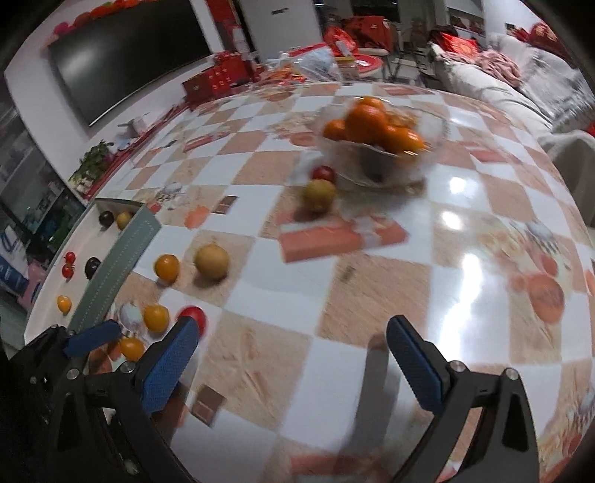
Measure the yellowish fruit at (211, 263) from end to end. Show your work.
Real span ≈ 2.6 cm
Edges: (211, 243), (211, 279)
Apparent span = 279 - 243 = 36 px
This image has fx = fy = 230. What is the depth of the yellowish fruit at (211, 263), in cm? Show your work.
Depth = focal length × real span / apparent span = 230 × 2.6 / 36 = 16.6 cm
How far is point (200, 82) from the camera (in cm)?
158.1
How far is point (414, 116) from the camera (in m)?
0.163
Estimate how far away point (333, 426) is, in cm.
9.5
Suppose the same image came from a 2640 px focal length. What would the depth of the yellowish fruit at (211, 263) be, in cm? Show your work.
Depth = focal length × real span / apparent span = 2640 × 2.6 / 36 = 190.7 cm
